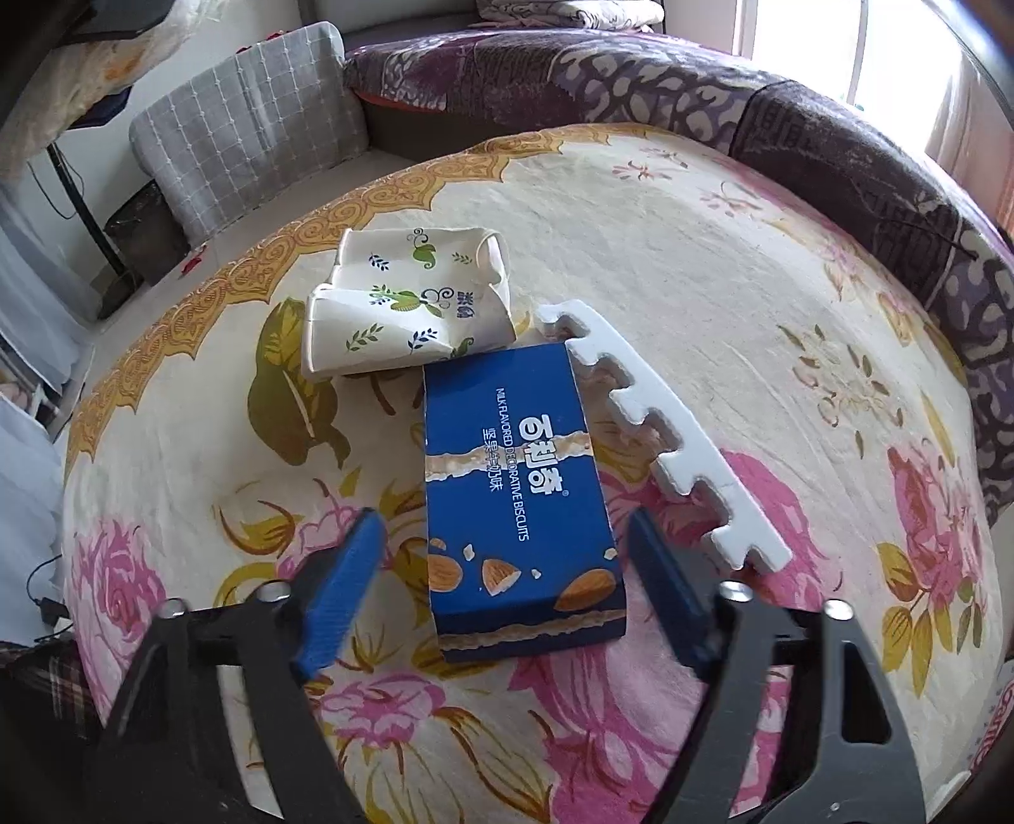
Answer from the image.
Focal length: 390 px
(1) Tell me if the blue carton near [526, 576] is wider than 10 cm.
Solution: No
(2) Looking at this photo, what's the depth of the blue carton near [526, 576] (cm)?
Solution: 10.3
